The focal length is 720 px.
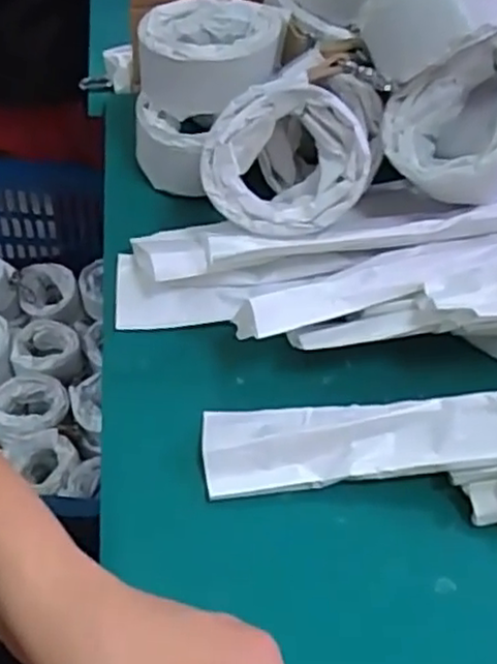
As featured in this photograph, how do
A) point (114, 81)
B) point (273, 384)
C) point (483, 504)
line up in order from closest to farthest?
point (483, 504) < point (273, 384) < point (114, 81)

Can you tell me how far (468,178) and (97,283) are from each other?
0.72 metres

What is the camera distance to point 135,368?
0.45m

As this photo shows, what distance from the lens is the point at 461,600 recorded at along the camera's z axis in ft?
1.29

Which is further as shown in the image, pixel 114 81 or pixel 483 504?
pixel 114 81

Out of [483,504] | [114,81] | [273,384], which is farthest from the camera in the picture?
[114,81]

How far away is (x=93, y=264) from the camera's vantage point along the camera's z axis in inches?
42.08

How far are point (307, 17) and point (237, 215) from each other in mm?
174

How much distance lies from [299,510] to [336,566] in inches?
1.29

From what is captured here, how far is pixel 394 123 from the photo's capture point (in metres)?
0.46

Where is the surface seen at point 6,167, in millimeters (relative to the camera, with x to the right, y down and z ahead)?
(-341, -232, 973)

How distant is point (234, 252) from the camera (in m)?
0.45

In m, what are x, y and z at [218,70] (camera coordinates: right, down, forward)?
(-0.019, -0.171, 0.459)

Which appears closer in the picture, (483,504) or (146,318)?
(483,504)

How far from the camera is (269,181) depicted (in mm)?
490

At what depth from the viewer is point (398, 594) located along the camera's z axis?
0.39m

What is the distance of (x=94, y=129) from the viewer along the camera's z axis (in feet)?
3.16

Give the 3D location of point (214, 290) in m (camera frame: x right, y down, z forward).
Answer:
(-0.022, -0.028, 0.465)

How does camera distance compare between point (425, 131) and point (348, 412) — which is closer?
point (348, 412)

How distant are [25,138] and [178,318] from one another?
0.67 meters

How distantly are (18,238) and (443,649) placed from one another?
884 millimetres

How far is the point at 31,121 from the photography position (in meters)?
0.97

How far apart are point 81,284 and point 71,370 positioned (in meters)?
0.13
